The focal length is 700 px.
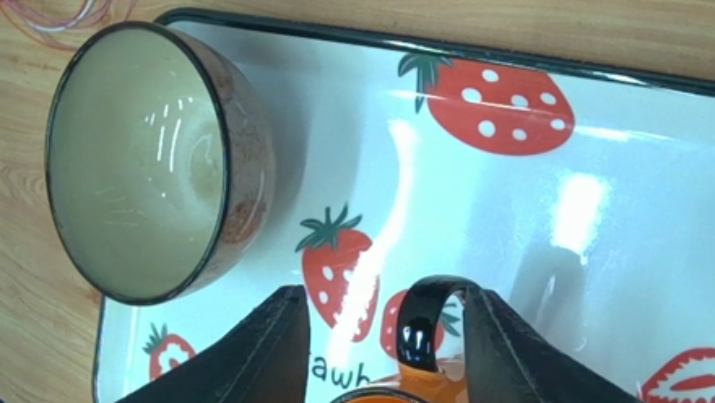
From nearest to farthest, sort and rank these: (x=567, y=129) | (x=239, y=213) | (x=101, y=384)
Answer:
(x=567, y=129), (x=239, y=213), (x=101, y=384)

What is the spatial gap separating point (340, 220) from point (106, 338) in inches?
7.25

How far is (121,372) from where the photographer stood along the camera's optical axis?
433 millimetres

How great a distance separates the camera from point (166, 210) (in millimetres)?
377

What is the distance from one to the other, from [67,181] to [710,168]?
0.299 meters

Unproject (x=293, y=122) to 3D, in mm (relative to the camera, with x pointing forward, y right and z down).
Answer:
(353, -32, -39)

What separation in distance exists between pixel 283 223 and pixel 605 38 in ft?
0.583

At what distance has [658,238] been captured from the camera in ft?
0.826

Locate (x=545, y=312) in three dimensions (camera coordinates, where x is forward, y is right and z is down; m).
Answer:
(0.279, 0.076, 0.045)

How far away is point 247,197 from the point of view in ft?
0.994

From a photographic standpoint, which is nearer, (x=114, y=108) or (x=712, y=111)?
(x=712, y=111)

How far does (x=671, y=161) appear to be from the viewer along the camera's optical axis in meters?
0.247

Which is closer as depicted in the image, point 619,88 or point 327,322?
point 619,88

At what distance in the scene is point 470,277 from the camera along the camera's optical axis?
11.78 inches

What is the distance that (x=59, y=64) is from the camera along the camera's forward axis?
469 millimetres

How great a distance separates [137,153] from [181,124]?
29 mm

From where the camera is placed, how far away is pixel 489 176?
0.957 ft

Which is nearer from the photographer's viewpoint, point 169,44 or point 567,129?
point 567,129

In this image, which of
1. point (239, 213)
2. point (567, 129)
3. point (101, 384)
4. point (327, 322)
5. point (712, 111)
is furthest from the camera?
point (101, 384)

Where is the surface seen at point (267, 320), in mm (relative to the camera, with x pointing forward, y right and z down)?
(118, -15, 20)

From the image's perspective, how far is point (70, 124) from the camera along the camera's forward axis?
1.182 feet

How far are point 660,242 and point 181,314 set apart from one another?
0.267 metres

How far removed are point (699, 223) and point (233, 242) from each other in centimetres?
18.7
